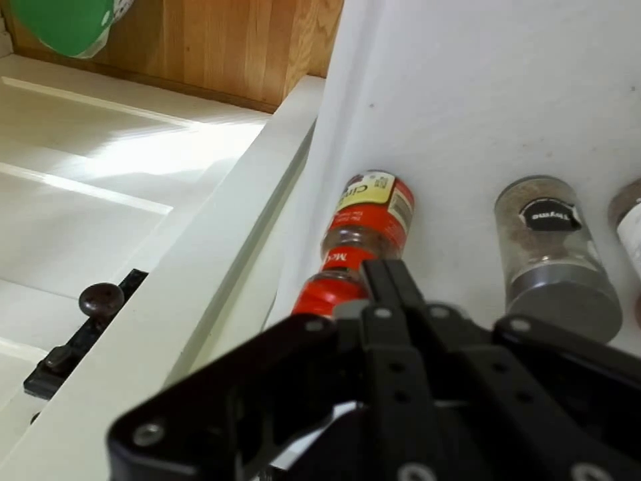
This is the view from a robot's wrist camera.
[INFO] the spot at x=138, y=49 vs the thyme bottle seen at x=547, y=247 depth delta: 108.9 centimetres.
[INFO] greater camera distance (the spot at x=589, y=322, the spot at x=521, y=43): The spot at x=521, y=43.
[INFO] the spot at x=106, y=152 observed depth: 103.4 centimetres.
[INFO] direct distance the spot at x=106, y=152–the thyme bottle seen at x=547, y=247: 100.4 centimetres.
[INFO] depth of the spot at x=581, y=65: 24.5 centimetres.
[INFO] the spot at x=191, y=59 distance from viewpoint: 129.7 centimetres.
